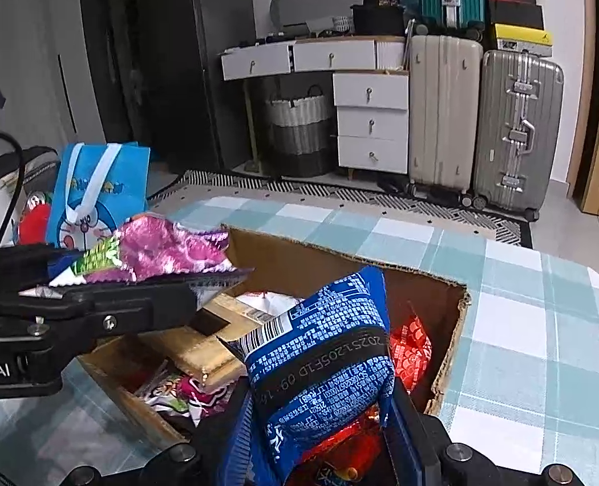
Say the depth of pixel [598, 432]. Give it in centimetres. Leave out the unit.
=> 19.2
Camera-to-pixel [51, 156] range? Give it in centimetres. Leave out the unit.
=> 171.8
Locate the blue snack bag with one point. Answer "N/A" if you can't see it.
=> [326, 358]
